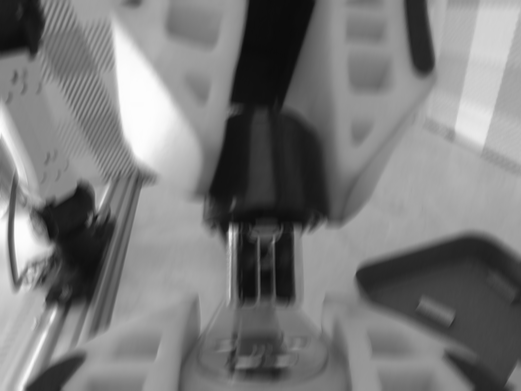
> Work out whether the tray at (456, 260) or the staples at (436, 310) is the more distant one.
the tray
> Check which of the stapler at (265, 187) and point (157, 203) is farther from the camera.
point (157, 203)
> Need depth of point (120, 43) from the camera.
6.1 cm
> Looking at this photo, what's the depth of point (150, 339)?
7.0 cm
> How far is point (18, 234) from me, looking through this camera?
65.6 cm
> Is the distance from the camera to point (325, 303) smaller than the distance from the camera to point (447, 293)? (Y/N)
Y
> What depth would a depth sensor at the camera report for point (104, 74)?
68.6 cm
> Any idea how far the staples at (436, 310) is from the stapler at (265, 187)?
38.1 cm
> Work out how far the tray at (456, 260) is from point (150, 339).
45.1 cm
